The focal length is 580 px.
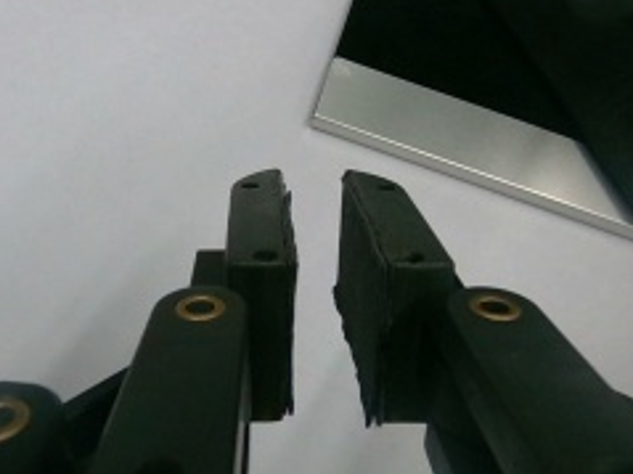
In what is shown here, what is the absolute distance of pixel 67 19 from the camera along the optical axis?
7.68 inches

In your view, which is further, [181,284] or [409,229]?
[181,284]

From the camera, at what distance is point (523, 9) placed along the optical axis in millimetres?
241

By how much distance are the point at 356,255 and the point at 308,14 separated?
150mm

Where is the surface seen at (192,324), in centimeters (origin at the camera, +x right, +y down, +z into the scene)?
(-1.6, 1.1, 7.3)

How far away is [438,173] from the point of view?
0.658 feet

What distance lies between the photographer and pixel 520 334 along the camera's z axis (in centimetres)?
7.4

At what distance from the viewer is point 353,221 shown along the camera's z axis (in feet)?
0.344

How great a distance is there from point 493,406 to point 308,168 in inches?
5.22

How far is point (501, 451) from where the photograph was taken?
0.205 ft

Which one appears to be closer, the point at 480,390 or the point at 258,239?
the point at 480,390

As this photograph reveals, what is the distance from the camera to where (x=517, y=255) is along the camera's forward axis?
0.192 meters

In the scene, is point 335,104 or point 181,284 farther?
point 335,104

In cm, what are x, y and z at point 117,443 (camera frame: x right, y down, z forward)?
(-1.9, 2.0, 5.4)

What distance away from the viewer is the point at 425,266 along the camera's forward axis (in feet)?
0.275

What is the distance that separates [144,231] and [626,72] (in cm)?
19.8

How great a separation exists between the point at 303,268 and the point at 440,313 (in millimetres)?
92

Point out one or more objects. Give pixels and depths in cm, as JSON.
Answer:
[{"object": "plate", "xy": [565, 75], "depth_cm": 22.8}]
